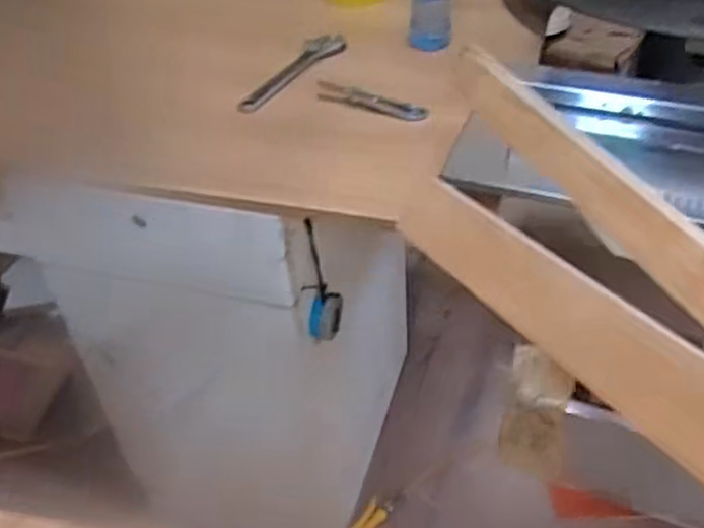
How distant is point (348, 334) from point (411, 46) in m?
0.447

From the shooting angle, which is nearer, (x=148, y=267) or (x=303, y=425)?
(x=148, y=267)

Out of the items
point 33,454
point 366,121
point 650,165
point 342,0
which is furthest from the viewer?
point 33,454

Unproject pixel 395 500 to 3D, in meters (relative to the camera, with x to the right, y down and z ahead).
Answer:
(0.083, 0.453, 1.439)

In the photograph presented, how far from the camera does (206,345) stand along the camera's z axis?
1094 mm

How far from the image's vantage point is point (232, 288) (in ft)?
3.241

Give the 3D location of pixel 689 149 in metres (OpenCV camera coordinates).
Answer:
(0.351, -0.119, 0.780)

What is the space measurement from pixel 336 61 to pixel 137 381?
575 millimetres

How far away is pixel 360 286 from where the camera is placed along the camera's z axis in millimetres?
1199

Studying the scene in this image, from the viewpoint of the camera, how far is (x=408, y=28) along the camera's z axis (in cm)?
112.6

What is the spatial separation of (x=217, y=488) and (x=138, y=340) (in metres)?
0.299

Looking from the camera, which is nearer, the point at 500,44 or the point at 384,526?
the point at 500,44

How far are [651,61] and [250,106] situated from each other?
135.5 centimetres

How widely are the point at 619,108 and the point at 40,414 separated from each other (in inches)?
52.29

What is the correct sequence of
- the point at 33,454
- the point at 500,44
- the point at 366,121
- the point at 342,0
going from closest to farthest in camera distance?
the point at 366,121
the point at 500,44
the point at 342,0
the point at 33,454

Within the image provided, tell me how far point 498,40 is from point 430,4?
11.6 centimetres

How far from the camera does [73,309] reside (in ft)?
3.671

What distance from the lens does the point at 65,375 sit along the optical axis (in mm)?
1629

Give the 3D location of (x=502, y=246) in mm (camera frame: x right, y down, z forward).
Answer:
(99, -12, 493)

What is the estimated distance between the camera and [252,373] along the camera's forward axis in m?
1.107

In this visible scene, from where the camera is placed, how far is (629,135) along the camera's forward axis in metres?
0.799

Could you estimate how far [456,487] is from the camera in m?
1.439

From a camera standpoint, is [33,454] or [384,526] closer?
[384,526]
